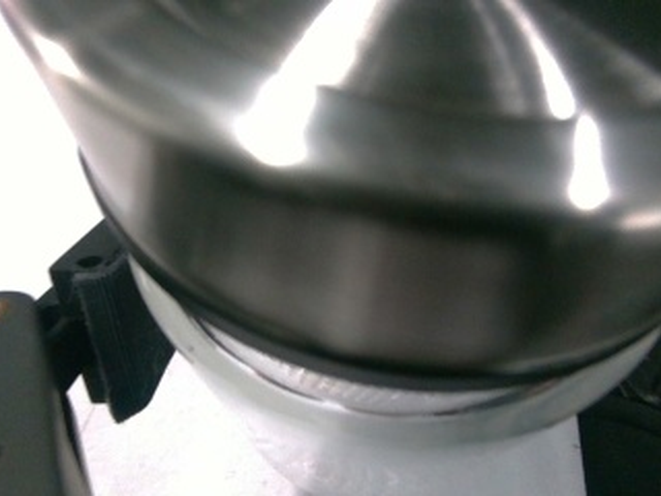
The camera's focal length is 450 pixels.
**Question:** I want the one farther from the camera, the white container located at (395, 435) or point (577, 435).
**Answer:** Point (577, 435)

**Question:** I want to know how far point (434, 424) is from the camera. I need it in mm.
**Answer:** 71 mm

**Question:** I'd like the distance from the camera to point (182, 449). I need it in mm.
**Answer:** 177 mm

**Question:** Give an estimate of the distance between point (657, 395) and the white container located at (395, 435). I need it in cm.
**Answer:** 4.8 cm

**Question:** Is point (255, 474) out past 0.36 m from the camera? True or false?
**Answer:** False

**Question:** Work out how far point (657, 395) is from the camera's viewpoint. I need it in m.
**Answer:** 0.077 m

